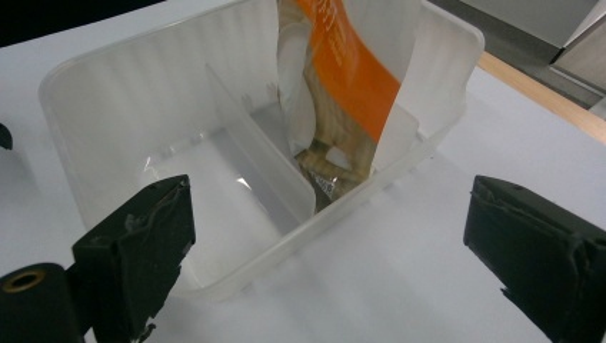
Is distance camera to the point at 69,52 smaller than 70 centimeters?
Yes.
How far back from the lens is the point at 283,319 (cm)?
That's 18.2 centimeters.
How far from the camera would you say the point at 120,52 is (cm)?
Maybe 18.3 centimeters.
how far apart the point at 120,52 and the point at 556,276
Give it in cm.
Roughly 22.0 centimeters in a straight line.
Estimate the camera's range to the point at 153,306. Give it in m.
The point at 153,306 sits about 0.069 meters away.
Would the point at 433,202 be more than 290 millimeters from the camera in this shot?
No.
